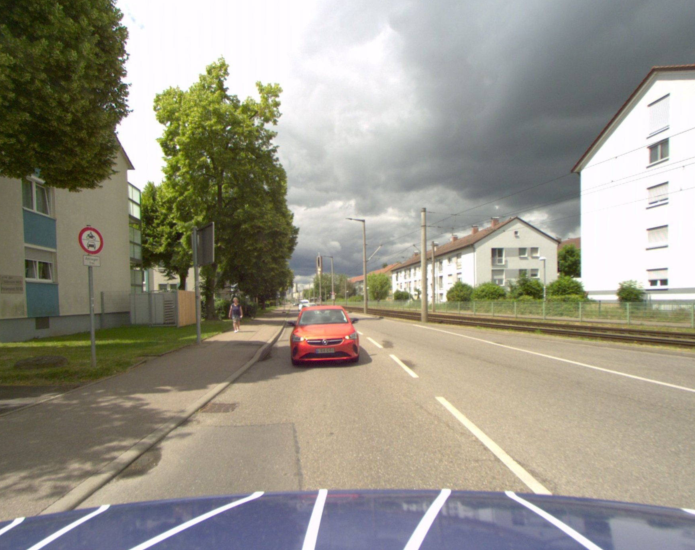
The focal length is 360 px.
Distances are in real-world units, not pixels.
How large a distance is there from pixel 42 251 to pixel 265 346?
31.6 ft

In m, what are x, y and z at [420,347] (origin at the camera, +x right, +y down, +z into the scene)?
(2.43, 2.47, 12.20)

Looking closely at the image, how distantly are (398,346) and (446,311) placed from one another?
79.7 feet

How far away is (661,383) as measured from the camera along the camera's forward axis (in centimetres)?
678

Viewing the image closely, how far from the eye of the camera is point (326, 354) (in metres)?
8.32

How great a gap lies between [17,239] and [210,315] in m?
12.3

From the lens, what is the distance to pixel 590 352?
10.4 metres

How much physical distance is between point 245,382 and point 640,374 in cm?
810

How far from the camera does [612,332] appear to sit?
16.2 m

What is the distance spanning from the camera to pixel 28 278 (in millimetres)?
13288

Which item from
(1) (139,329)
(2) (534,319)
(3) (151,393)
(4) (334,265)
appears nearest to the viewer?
(3) (151,393)

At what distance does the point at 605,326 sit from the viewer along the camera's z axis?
64.7 ft

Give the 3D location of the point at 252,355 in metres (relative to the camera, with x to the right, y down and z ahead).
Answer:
(-2.90, 2.45, 10.60)

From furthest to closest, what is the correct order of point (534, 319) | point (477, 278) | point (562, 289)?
point (477, 278)
point (562, 289)
point (534, 319)

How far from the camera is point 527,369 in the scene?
8.29 metres

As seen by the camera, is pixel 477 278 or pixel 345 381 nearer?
pixel 345 381

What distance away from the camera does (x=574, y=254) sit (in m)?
64.0

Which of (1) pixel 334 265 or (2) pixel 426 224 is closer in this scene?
(2) pixel 426 224

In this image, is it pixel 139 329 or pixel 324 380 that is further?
pixel 139 329

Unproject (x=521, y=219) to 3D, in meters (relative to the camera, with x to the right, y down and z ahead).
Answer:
(22.01, -6.83, 48.83)

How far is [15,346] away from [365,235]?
29.8 m

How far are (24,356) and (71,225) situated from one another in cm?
785

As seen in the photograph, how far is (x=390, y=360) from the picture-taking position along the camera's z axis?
32.9 ft
